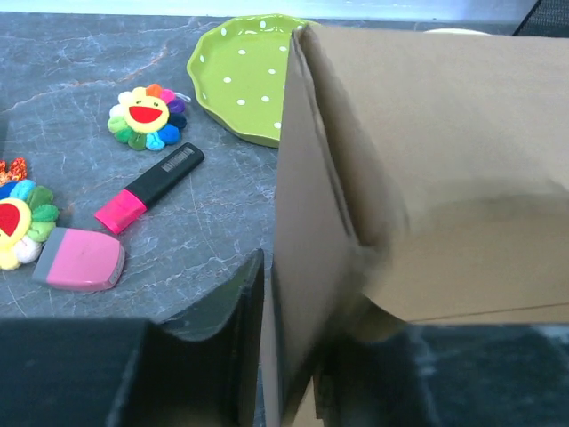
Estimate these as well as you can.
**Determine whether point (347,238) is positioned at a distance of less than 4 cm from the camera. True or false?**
False.

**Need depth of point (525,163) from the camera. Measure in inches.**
3.0 in.

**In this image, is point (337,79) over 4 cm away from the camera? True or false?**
True.

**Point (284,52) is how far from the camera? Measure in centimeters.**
40.3 cm.

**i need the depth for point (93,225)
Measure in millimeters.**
286 mm.

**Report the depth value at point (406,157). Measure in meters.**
0.074 m.

